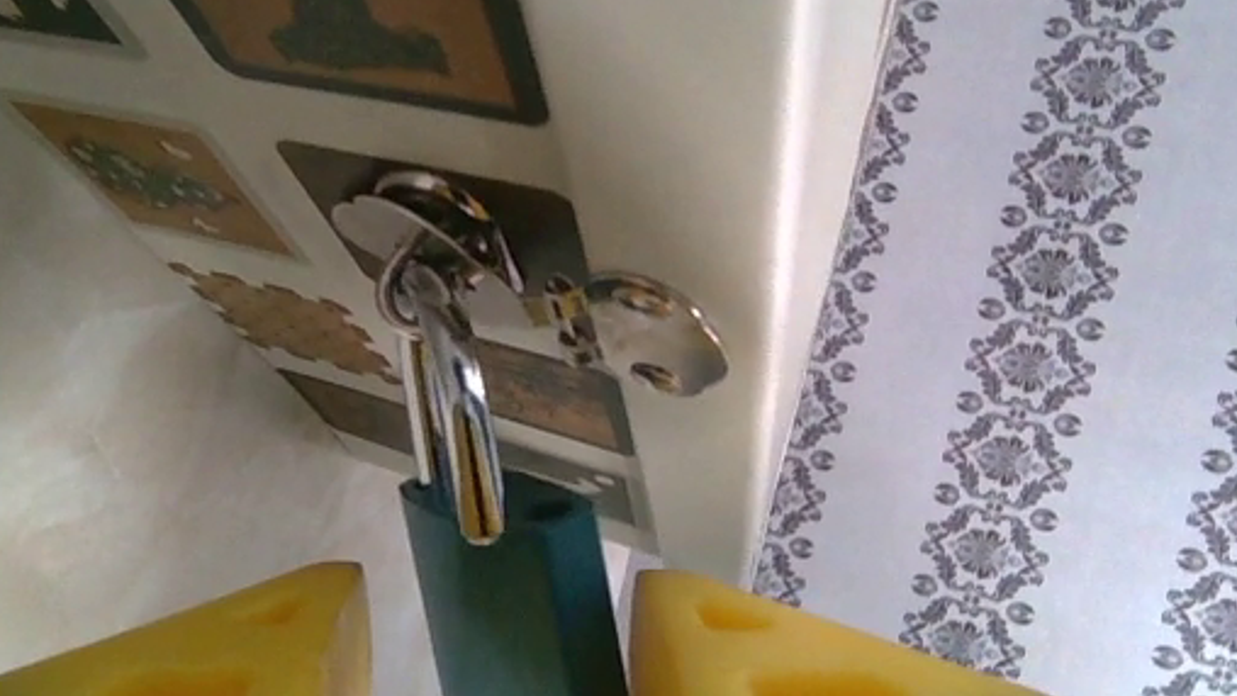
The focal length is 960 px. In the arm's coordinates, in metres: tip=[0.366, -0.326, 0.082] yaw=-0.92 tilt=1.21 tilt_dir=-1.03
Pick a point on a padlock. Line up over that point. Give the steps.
Padlock: at (510, 612)
Spot straight below the gripper: (501, 615)
Error right in the image ≈ -0.003 m
Error up in the image ≈ 0.006 m
Image right, in the arm's axes = (cos(yaw), sin(yaw)) = (cos(-0.92), sin(-0.92)) = (0.606, -0.796)
Image up, in the arm's axes = (-sin(yaw), cos(yaw)) = (0.796, 0.606)
Move = error right * image right + error up * image up = -0.003 * (0.606, -0.796) + 0.006 * (0.796, 0.606) = (0.003, 0.006) m
Target = tip + move = (0.366, -0.326) + (0.003, 0.006) = (0.369, -0.320) m
Distance to move = sqrt(0.003^2 + 0.006^2) = 0.007 m
Lined up before the move (within 0.02 m)? 0.007 < 0.02, so yes
